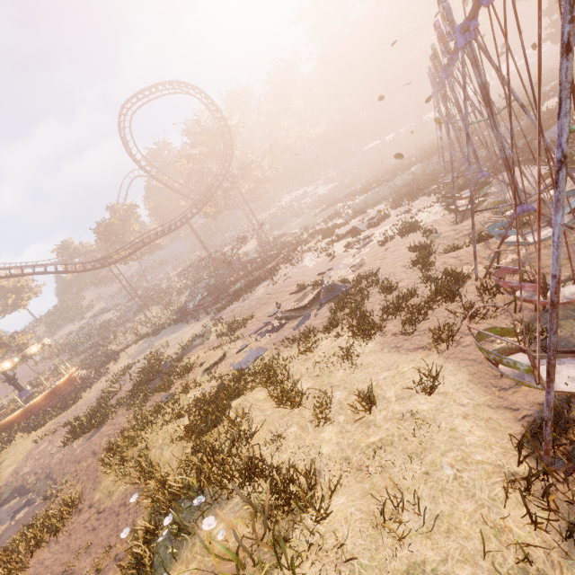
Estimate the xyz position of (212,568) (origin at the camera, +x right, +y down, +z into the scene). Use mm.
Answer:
(-1204, 4505, 4613)

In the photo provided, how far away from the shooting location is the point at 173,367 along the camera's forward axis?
15781mm

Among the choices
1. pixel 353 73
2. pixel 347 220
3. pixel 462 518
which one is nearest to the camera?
pixel 462 518

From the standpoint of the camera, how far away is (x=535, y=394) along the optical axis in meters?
5.29

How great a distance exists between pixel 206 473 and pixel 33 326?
7804 centimetres

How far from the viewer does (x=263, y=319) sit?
1611 centimetres

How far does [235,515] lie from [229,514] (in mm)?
157

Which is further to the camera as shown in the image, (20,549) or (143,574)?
(20,549)

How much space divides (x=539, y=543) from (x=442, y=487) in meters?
1.18

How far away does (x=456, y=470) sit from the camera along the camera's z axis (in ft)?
14.8

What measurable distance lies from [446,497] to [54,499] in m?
14.0

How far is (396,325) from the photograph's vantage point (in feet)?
29.2

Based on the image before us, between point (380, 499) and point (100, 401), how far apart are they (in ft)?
57.6

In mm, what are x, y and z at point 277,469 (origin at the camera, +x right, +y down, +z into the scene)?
(-204, 3594, 5680)

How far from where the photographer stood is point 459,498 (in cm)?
416

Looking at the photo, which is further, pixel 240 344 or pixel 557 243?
pixel 240 344

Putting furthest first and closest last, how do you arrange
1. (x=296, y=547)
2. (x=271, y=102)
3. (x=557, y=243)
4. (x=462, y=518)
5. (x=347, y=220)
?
(x=271, y=102) > (x=347, y=220) > (x=296, y=547) > (x=462, y=518) > (x=557, y=243)

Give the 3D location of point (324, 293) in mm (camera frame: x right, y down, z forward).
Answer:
(1803, 282, 13906)

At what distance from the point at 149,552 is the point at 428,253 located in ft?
42.5

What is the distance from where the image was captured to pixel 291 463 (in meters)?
6.21

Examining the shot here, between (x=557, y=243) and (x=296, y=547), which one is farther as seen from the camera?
(x=296, y=547)

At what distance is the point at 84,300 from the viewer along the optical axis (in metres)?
65.9

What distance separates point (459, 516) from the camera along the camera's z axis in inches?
157
